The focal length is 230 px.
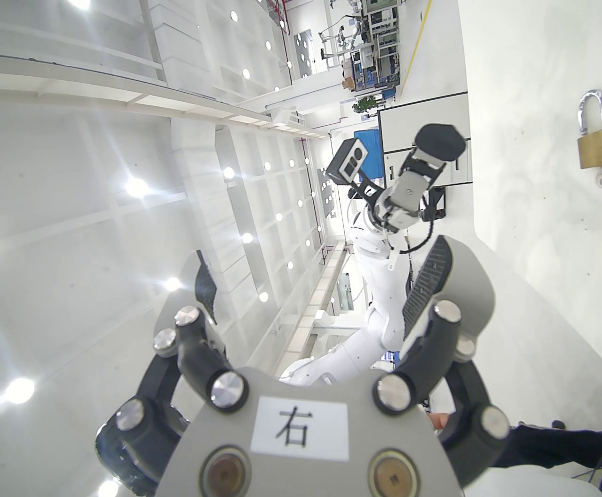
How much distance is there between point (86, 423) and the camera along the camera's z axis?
8.612 feet

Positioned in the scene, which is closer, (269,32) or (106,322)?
(106,322)

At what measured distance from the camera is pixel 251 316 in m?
4.65

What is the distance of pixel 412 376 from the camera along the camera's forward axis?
6.1 centimetres

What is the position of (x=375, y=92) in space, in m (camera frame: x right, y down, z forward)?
(1.655, -3.354, 5.135)

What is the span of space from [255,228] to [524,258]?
188.68 inches

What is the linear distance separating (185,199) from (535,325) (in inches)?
184.48

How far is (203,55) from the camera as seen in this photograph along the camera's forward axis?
13.574 ft

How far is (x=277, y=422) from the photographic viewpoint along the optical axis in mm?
53

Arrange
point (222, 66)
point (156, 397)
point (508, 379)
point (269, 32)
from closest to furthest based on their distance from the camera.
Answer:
point (156, 397)
point (508, 379)
point (222, 66)
point (269, 32)

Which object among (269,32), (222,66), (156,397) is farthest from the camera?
(269,32)

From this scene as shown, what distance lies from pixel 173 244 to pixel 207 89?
3.02m

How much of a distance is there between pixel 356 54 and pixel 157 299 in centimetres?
640.8

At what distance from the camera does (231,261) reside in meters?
4.35

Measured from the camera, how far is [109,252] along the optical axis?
3.15 metres

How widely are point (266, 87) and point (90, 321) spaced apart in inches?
242.99

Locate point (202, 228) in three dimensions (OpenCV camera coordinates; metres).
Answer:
(-1.815, -0.148, 4.014)

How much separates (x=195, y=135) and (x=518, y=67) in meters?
4.57

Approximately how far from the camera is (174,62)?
11.817 ft

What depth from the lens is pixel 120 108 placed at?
3.10 meters

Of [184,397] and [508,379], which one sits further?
[184,397]

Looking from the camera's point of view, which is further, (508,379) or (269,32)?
(269,32)

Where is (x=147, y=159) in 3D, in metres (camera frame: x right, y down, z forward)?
(-2.582, -1.270, 3.591)
